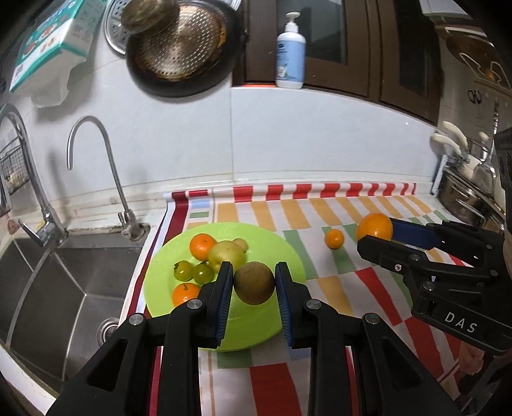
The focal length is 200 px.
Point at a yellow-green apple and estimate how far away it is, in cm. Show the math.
Pixel: (225, 254)
Endpoints: (207, 256), (245, 256)
Apparent span = 245 - 207 = 38 px
True span: about 5.0 cm
Distance from the camera = focal length * true span / apparent span = 200 * 5.0 / 38 = 26.3 cm
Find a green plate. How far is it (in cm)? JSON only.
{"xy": [282, 256], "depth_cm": 28.8}
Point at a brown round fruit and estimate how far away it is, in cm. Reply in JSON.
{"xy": [253, 282], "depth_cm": 11.2}
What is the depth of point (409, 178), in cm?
48.6
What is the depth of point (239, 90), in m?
0.322
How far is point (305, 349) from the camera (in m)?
0.182
